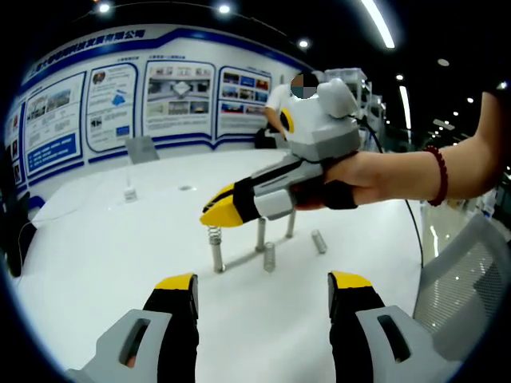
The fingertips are 85 millimeters off the table.
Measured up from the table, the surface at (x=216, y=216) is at 99 millimeters.
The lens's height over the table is 184 millimeters.
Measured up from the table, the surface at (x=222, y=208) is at 109 millimeters.
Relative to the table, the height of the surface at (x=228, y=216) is 102 millimeters.
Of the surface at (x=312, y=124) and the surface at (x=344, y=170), the surface at (x=344, y=170) is lower.
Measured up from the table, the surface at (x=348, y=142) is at 180 millimeters.
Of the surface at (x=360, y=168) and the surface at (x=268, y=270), the surface at (x=360, y=168) is higher.
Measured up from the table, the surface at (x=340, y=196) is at 120 millimeters.
